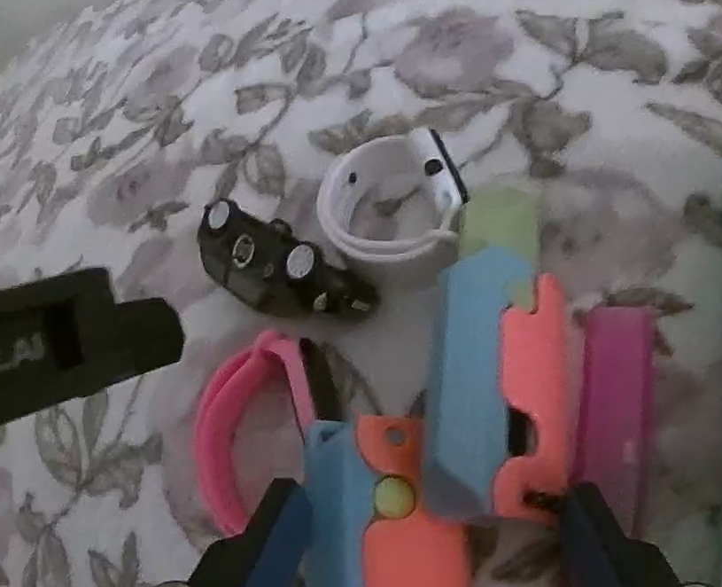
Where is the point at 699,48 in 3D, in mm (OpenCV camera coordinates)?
(133, -105, 176)

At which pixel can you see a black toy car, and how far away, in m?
(276, 267), 0.165 m

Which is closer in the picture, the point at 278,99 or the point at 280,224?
the point at 280,224

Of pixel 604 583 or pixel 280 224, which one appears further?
pixel 280 224

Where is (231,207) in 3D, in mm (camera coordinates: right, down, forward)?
(-45, -30, 183)

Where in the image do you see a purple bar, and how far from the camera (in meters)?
(613,404), 0.128 meters

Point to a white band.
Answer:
[392, 204]

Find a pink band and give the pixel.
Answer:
(241, 422)

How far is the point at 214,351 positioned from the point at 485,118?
134 millimetres

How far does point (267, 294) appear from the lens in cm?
16.9

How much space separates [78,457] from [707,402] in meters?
0.229

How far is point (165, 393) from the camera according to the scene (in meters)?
0.196

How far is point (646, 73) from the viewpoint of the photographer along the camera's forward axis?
18.3 centimetres

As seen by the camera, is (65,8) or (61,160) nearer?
(61,160)

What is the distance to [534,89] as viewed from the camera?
0.200 meters

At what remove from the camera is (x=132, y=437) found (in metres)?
0.193

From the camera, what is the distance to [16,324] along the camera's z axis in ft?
0.245

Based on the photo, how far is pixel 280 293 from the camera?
0.541 feet

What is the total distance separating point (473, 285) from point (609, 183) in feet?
0.248

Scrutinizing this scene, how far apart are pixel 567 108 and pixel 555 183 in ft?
0.122

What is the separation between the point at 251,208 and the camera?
8.88 inches
